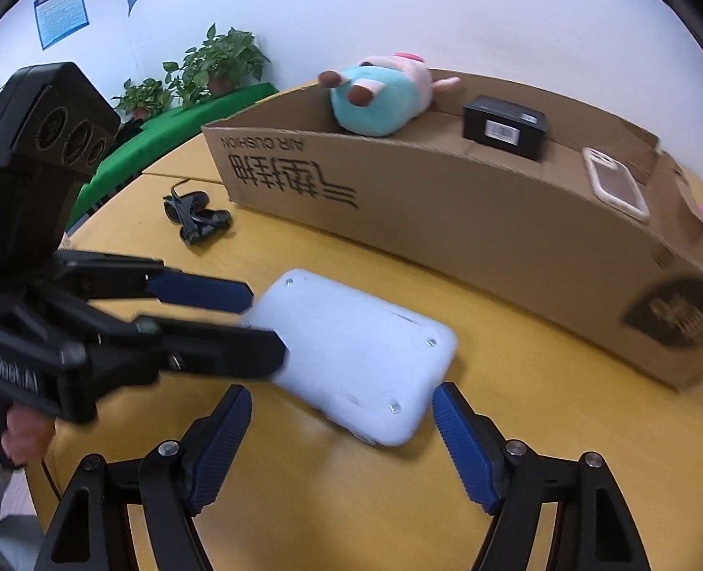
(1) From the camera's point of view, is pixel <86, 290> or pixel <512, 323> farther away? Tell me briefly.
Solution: I think pixel <512, 323>.
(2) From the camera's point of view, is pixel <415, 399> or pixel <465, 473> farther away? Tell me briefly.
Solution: I think pixel <415, 399>.
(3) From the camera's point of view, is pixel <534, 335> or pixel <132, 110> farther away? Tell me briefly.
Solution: I think pixel <132, 110>.
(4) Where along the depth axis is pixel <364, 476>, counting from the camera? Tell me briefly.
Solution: It's roughly 11.5cm from the lens.
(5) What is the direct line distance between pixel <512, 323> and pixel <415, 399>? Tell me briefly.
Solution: Looks like 8.6cm.
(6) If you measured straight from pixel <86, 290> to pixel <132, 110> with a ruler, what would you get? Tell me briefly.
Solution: Around 220.7cm, point to point.
